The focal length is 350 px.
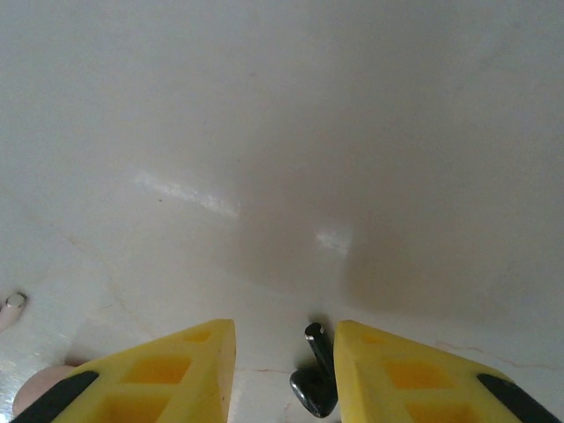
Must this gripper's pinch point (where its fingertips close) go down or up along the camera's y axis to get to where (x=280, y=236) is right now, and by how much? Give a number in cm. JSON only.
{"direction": "up", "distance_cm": 2.7}

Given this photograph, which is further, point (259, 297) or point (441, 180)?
point (259, 297)

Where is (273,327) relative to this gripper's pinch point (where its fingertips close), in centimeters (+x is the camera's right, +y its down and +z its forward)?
(-0.4, 0.4, 1.8)

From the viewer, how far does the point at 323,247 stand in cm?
9.3

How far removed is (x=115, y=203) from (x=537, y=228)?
110 millimetres

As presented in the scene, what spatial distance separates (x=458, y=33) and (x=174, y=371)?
8.7 centimetres

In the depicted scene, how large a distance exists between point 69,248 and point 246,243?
0.209 feet

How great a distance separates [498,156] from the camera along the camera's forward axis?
0.073 meters

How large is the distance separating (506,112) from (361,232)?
40 mm

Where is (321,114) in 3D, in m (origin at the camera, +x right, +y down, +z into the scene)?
(0.009, -0.022, 0.077)

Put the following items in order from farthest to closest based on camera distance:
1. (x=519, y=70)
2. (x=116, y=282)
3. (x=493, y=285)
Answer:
(x=116, y=282) → (x=493, y=285) → (x=519, y=70)

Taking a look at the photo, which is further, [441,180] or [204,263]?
[204,263]

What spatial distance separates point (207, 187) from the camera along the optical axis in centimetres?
9.2

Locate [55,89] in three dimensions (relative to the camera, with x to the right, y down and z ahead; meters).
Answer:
(-0.058, -0.031, 0.088)

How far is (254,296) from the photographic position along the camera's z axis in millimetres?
107

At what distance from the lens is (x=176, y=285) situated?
0.112m

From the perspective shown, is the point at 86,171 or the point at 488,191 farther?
the point at 86,171

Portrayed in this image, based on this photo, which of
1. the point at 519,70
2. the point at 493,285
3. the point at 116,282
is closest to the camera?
the point at 519,70

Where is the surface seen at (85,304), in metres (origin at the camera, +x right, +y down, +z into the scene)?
(-0.072, 0.035, 0.127)

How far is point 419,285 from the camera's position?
0.092 metres

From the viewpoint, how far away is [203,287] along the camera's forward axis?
110 mm

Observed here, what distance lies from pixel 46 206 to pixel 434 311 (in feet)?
0.397

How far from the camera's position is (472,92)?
0.225ft

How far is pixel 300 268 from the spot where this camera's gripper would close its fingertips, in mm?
19

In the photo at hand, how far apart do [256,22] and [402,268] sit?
6.8 centimetres

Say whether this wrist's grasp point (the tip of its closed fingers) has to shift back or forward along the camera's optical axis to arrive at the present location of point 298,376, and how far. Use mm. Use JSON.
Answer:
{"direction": "forward", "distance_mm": 21}

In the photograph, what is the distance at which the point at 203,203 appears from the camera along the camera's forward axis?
0.095 metres
